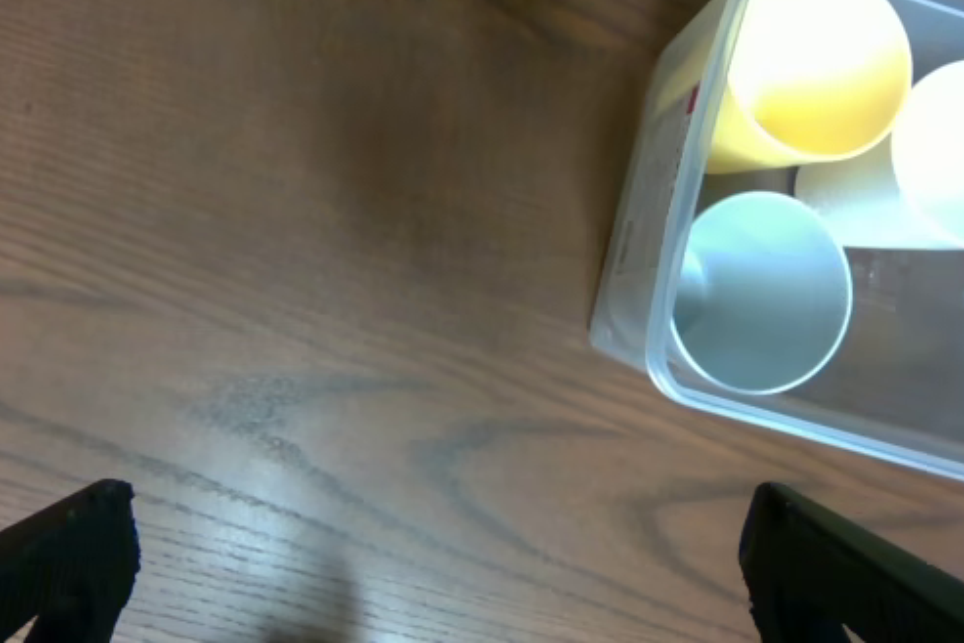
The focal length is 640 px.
Question: how far sideways is the yellow cup at (820, 79) from the tool tip
Answer: Right by 6.5 inches

Question: how far do I still have to push forward to be even with the container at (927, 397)
Answer: 8.3 inches

Question: Which way, up or down in the wrist camera picture, should the jaws move so they point straight at the yellow cup at (820, 79)?
Answer: Up

Question: how much further forward from fingertips to the white cup at (945, 190)
Answer: 6.8 inches

Question: how much left or right till im lined up with the container
Answer: Right by 10.6 inches

